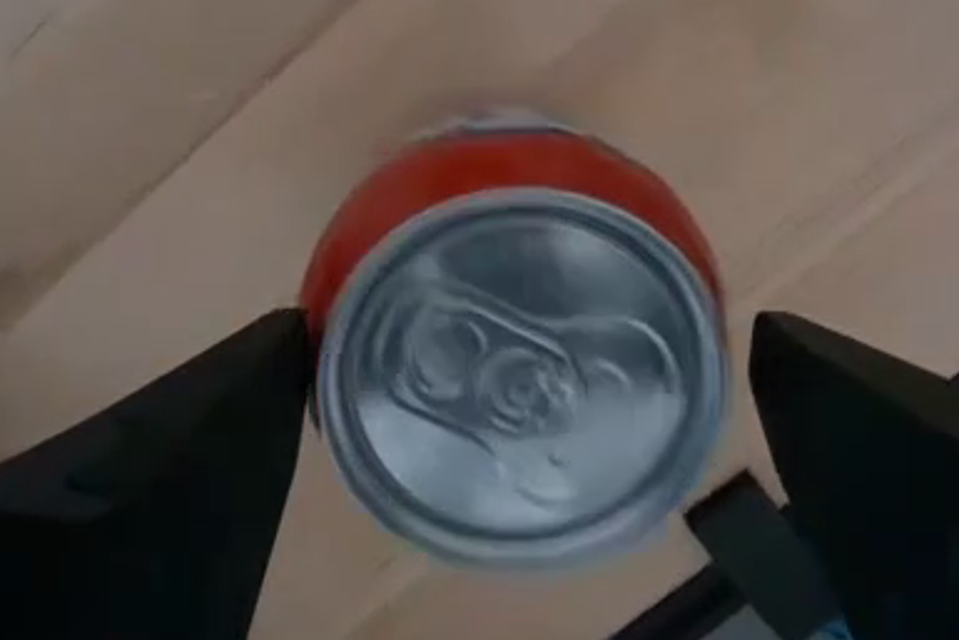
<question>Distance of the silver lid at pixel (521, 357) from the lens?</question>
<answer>9.8 cm.</answer>
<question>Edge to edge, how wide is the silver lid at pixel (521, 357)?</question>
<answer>4.9 cm.</answer>
